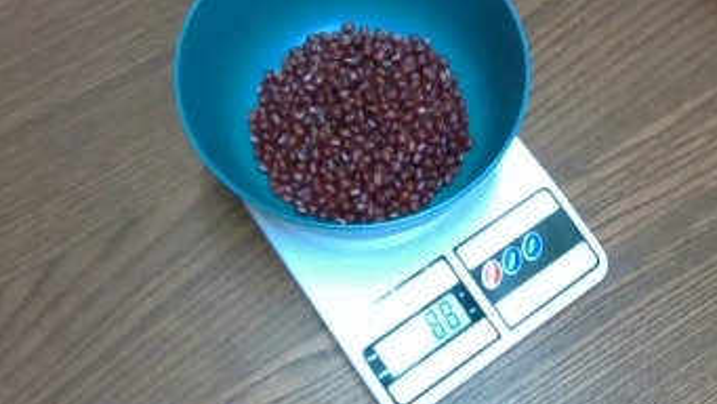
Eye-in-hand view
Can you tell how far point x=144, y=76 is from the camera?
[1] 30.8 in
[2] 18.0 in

2

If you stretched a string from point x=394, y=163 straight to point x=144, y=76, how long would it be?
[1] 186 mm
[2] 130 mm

1

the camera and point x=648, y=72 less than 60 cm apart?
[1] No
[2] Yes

2

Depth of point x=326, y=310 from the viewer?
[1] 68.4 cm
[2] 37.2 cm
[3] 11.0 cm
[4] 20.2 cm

2

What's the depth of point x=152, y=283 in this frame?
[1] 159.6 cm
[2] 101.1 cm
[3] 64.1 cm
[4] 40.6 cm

4

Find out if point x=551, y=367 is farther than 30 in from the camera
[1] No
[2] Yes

1

